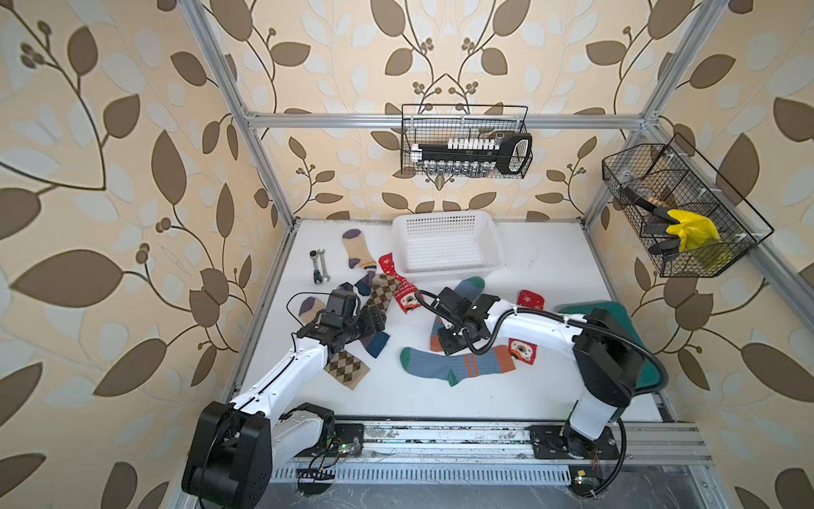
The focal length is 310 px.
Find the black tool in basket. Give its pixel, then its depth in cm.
(669, 248), 65.2 cm
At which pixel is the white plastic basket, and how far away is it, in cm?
(427, 247), 115.2 cm
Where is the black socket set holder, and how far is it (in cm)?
(511, 152), 85.3 cm
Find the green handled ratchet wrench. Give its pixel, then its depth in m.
(318, 278), 1.049 m
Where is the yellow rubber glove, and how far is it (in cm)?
(696, 230), 69.8 cm
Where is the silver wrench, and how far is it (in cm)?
(321, 252), 113.0 cm
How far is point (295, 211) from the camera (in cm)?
124.1
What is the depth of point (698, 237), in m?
0.695
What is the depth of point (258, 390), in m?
0.468
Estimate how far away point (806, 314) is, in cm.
53.0
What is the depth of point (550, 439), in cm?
75.0
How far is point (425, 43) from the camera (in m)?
0.801
